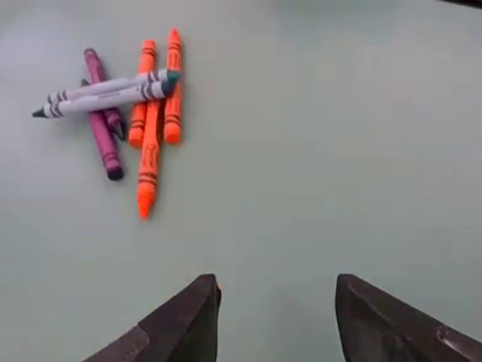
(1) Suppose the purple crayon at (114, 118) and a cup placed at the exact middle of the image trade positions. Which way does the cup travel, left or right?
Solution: left
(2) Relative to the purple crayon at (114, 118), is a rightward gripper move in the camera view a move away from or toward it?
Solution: away from
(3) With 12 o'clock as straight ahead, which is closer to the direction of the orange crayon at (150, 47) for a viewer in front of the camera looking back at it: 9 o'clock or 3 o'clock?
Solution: 3 o'clock
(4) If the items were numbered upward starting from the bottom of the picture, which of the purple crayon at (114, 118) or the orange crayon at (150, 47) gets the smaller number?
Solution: the purple crayon
